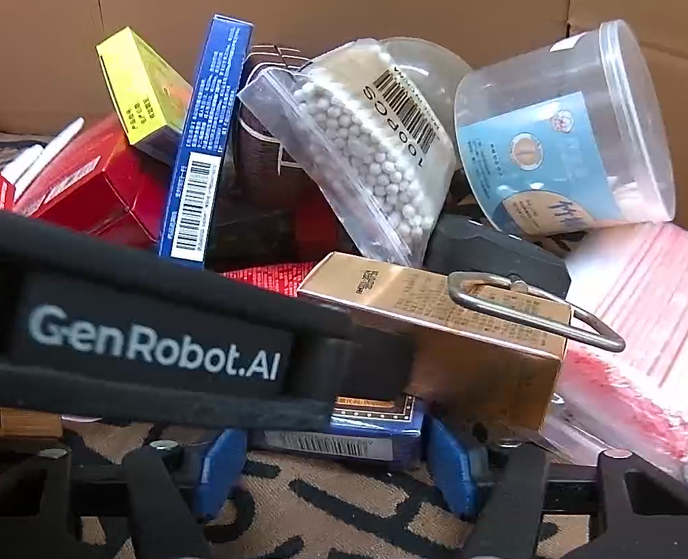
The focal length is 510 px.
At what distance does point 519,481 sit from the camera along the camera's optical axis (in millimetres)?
81

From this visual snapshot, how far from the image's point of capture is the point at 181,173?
7.18 inches

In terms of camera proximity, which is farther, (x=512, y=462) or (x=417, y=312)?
(x=417, y=312)

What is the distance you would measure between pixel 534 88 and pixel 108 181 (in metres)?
0.175

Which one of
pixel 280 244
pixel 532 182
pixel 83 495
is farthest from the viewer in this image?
pixel 280 244

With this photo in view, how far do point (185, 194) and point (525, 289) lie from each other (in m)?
0.123

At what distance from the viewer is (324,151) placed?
167 millimetres

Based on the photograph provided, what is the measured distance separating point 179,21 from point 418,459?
0.319m

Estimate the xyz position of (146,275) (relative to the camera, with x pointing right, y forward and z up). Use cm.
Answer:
(-2.1, 5.3, 0.1)

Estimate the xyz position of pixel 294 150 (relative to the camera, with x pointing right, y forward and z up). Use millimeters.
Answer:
(-17, 173, 45)

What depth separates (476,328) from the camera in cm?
12.4

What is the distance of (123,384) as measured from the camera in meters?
0.053

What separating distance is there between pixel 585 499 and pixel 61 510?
9.0 cm

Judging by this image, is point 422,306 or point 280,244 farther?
point 280,244

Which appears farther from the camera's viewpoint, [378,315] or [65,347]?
[378,315]

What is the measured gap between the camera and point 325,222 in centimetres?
21.7

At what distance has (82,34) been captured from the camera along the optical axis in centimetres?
35.2

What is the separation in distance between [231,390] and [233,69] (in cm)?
16.4

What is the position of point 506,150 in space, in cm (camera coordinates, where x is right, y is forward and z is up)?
(6.7, 19.8, 5.3)

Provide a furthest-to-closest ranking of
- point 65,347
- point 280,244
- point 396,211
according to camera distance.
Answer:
1. point 280,244
2. point 396,211
3. point 65,347

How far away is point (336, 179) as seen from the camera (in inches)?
6.76

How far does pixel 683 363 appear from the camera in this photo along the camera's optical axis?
5.61 inches

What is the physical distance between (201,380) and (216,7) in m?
0.312
